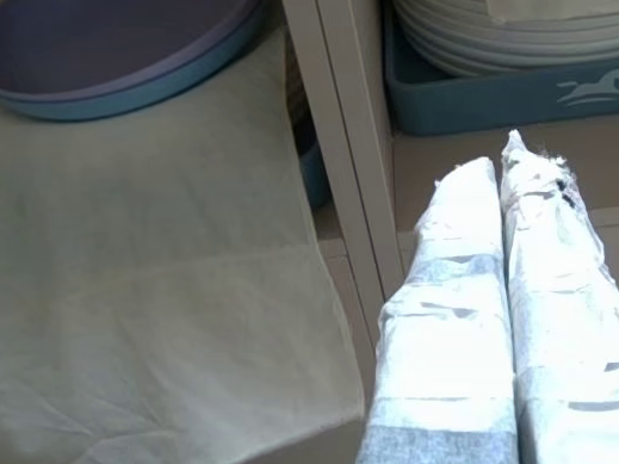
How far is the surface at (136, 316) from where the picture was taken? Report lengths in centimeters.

48.0 centimeters

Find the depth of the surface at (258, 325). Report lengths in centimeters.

47.7 centimeters

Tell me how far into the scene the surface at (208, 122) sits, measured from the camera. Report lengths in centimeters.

44.4 centimeters

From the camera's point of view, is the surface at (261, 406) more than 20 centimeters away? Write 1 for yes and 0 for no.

1

